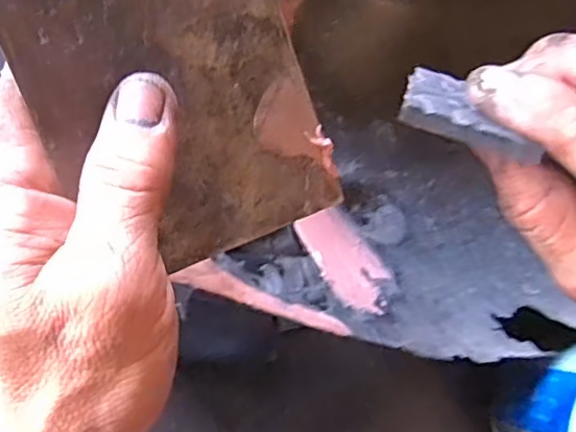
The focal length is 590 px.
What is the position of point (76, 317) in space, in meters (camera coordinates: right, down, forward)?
(-0.051, 0.024, 0.142)

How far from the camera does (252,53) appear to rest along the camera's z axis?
188 millimetres

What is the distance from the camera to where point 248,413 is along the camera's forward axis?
1.763 ft

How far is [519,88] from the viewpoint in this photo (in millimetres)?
195

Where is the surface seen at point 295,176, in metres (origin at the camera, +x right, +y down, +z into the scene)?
(0.001, -0.014, 0.209)

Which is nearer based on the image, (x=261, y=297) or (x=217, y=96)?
(x=217, y=96)

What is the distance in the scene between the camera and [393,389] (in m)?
0.56

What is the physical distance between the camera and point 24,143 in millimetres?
148

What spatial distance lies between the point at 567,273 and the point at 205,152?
0.12 meters

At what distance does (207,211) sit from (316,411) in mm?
396

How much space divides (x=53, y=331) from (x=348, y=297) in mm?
275

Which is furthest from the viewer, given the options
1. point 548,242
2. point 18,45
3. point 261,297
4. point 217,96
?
point 261,297

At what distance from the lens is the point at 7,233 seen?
0.466 feet

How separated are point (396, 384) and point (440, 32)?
0.30 m

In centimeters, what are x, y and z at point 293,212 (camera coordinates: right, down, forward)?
(0.0, -0.2, 21.2)

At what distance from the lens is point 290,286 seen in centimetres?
54.2

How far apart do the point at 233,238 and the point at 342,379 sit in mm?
382

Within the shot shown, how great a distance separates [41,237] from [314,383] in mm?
435

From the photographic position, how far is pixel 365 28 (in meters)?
0.55

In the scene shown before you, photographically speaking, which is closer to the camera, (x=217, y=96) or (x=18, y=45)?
(x=18, y=45)

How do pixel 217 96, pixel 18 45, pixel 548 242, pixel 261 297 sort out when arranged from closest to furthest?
1. pixel 18 45
2. pixel 217 96
3. pixel 548 242
4. pixel 261 297

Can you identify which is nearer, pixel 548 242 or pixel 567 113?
pixel 567 113

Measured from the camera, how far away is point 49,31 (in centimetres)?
14.8
